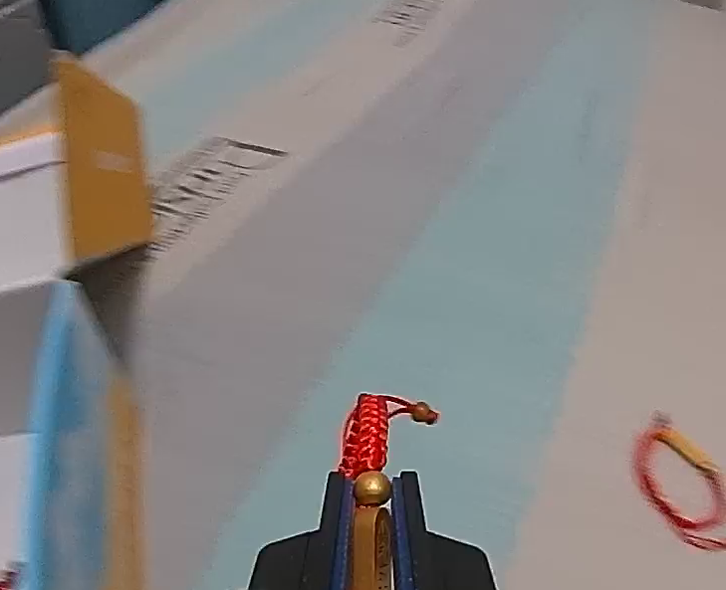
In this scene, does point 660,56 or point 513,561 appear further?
point 660,56

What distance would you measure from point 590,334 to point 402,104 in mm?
390

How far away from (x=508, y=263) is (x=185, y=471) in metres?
0.285

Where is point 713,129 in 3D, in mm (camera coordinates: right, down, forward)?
(418, -207, 635)

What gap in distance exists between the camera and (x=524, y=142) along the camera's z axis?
2.007ft

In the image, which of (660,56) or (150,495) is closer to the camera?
(150,495)

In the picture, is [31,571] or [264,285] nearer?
[31,571]

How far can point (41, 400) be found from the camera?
239 mm

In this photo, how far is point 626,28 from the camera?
0.832 meters

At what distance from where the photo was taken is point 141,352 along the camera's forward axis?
16.38 inches

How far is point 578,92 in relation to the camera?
0.697 metres

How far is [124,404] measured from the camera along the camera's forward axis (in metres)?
0.345

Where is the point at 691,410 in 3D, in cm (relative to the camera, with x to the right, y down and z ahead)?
(21.4, 7.2, 35.4)

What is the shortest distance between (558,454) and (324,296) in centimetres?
20.3

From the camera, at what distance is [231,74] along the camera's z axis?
2.573 ft

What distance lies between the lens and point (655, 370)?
15.00 inches

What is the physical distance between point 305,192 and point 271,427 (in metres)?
0.263

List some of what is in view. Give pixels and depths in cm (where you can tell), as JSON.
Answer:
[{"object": "thin red bracelet", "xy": [681, 482]}, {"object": "striped mattress", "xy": [562, 193], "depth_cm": 54.2}, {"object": "gold charm", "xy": [374, 571], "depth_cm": 10.7}]
